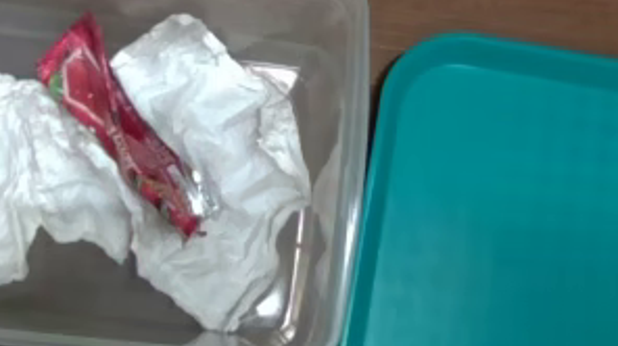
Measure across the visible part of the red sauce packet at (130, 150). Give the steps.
Actual size ≈ 12.5 cm
Edge pixels: (60, 39), (183, 235)
Size in pixels = √((183 - 60)² + (235 - 39)²) = 231 px
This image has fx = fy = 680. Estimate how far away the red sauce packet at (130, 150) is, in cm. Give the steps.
Depth = focal length × actual size / size in pixels = 680 × 12.5 / 231 = 36.8 cm
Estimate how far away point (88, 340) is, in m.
0.32
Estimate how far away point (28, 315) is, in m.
0.39
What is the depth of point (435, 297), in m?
0.40
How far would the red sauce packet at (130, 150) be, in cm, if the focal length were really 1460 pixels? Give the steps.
Depth = focal length × actual size / size in pixels = 1460 × 12.5 / 231 = 79.0 cm
